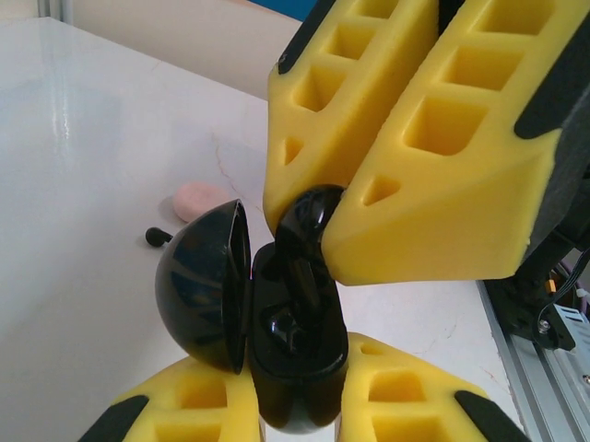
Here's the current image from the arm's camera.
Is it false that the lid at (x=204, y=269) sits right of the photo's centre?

yes

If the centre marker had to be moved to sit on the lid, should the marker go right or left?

left

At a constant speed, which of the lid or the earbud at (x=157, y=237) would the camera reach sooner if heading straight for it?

the lid

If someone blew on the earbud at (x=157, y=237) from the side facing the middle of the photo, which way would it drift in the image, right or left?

left

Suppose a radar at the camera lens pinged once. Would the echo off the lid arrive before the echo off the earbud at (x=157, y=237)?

yes

